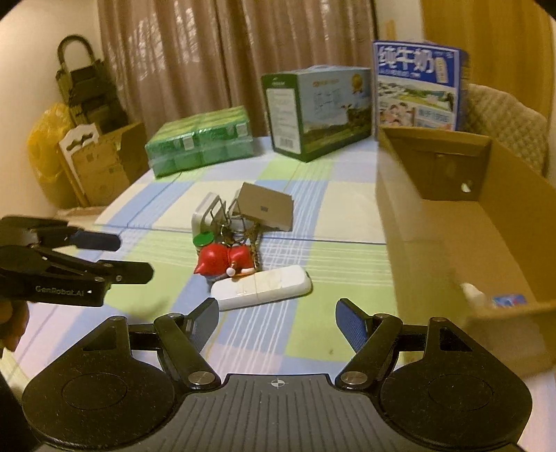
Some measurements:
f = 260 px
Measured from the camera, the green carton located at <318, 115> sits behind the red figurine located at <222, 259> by 22 centimeters.
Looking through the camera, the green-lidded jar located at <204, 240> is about 34 centimeters away.
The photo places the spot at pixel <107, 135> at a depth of 114 centimeters.
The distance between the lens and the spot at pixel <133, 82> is 143 centimeters.
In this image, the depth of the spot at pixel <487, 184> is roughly 33 centimeters.
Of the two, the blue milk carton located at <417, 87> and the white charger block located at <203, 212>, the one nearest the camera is the white charger block.
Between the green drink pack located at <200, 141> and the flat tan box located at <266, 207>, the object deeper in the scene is the green drink pack.
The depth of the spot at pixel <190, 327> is 9 centimeters.
